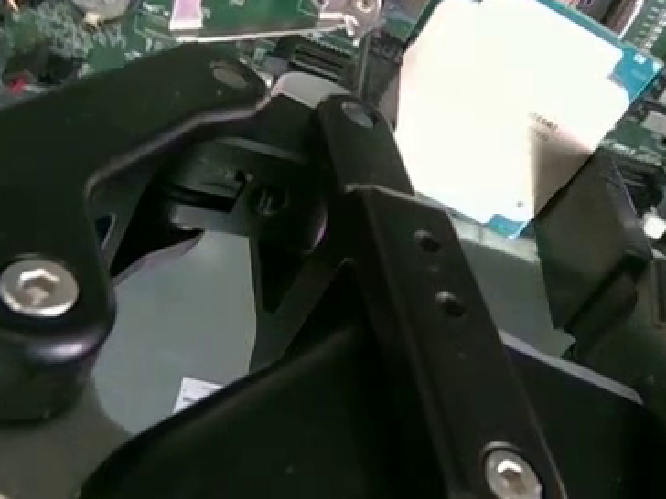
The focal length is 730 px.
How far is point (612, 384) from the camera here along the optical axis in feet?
0.310

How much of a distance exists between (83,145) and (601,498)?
68mm

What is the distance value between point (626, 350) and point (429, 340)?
51mm

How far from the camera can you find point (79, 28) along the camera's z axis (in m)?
0.242

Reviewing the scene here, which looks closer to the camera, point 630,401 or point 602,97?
point 630,401

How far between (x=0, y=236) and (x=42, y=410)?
16 millimetres

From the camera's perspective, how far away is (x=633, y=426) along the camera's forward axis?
0.288 feet

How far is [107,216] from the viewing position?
0.090 metres

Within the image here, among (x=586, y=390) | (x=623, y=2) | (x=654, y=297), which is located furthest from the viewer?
(x=623, y=2)

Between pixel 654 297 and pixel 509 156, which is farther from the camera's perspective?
pixel 509 156

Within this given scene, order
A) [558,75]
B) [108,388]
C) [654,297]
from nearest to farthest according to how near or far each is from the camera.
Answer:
[654,297], [558,75], [108,388]

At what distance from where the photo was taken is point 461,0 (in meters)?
0.131

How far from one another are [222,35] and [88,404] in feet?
0.607

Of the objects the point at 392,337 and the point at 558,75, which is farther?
the point at 558,75

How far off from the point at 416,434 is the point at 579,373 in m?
0.035

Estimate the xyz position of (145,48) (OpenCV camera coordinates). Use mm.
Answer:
(-62, -67, 243)

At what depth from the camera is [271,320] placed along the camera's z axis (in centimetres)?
10.8

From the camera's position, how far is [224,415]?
0.222 ft

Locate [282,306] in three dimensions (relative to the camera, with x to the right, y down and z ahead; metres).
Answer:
(-0.007, 0.008, 0.106)

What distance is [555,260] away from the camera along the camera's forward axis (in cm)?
14.6

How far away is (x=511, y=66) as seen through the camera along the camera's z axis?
0.136 m

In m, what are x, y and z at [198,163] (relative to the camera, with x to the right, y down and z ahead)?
(-0.019, -0.012, 0.105)

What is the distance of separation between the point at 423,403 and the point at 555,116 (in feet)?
0.302
